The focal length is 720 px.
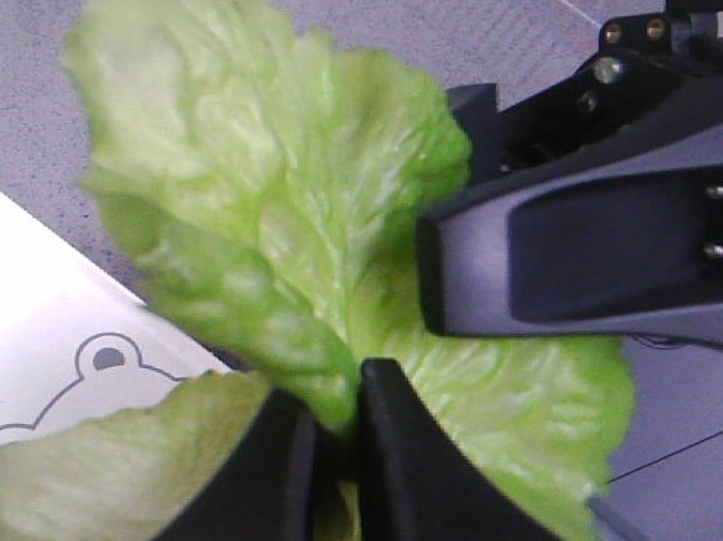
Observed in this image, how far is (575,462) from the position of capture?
15.6 centimetres

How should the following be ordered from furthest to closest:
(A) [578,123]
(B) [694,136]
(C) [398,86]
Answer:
(A) [578,123], (C) [398,86], (B) [694,136]

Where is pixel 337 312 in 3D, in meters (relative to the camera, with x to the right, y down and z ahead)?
(-0.005, 0.008, 0.144)

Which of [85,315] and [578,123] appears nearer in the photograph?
[578,123]

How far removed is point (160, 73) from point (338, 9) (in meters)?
0.636

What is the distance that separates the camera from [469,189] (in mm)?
144

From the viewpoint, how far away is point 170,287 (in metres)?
0.104

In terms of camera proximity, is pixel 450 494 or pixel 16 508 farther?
pixel 16 508

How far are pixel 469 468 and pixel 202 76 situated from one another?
0.078 metres

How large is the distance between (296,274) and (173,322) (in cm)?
3.9

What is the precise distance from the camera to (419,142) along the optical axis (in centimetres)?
15.3

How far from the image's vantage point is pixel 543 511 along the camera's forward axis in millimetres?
146

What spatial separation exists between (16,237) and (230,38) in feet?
1.171

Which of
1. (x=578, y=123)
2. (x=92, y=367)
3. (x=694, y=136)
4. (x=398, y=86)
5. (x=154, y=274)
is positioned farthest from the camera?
(x=92, y=367)

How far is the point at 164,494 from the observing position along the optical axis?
123 millimetres

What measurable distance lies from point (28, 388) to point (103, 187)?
0.337 m

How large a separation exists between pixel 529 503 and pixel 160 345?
0.324 m

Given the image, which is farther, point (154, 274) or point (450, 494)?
point (154, 274)

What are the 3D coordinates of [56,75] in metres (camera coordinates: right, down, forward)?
(-0.224, -0.143, 0.521)

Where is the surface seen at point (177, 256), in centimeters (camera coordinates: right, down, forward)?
(-2.6, -0.2, 10.3)

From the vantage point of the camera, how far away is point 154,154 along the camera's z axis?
108mm

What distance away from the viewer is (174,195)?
10.7cm

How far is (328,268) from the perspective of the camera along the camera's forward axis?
146 millimetres
